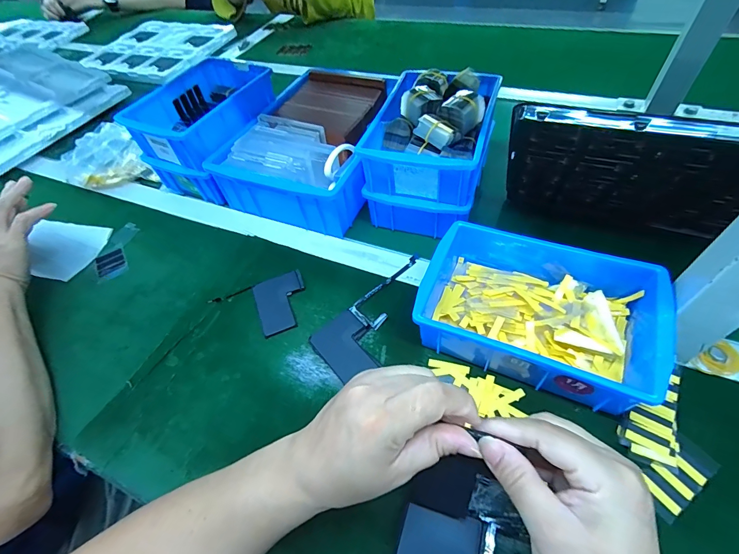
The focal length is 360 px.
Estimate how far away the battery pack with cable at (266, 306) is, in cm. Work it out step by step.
Edges: (209, 302), (297, 270)
Actual size ≈ 10.8 cm
Size in the image = √((297 − 209)² + (302 − 270)²) = 94 px
Distance from the camera = focal length × actual size ÷ size in the image = 360 × 10.8 ÷ 94 = 41.4 cm
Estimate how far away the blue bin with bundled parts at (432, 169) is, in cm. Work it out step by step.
Edges: (356, 146), (487, 146)
Actual size ≈ 16.1 cm
Size in the image = 487 − 356 = 131 px
Distance from the camera = focal length × actual size ÷ size in the image = 360 × 16.1 ÷ 131 = 44.2 cm
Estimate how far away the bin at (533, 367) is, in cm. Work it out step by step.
Edges: (417, 290), (675, 349)
Actual size ≈ 26.1 cm
Size in the image = √((675 − 417)² + (349 − 290)²) = 265 px
Distance from the camera = focal length × actual size ÷ size in the image = 360 × 26.1 ÷ 265 = 35.5 cm
